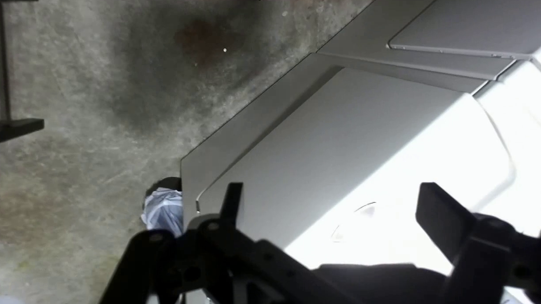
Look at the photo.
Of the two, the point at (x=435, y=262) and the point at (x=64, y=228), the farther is the point at (x=64, y=228).
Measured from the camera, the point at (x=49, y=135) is 114 centimetres away.
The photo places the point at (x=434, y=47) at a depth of 76 centimetres.
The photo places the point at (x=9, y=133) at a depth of 95 centimetres.
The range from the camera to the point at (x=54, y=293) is 134 centimetres.
